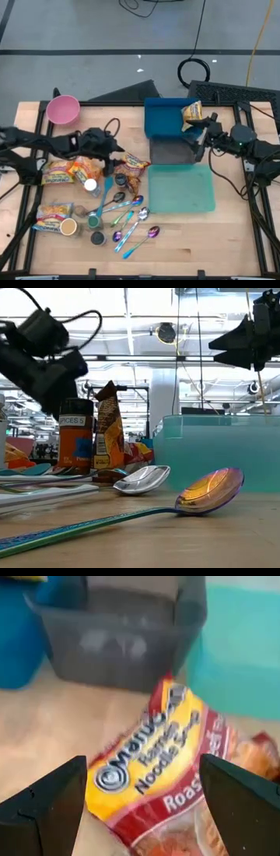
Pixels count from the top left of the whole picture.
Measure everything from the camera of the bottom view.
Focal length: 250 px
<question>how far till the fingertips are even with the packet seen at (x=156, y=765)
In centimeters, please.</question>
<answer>Roughly 4.2 cm</answer>
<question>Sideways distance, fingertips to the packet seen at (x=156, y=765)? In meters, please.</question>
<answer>Right by 0.014 m</answer>
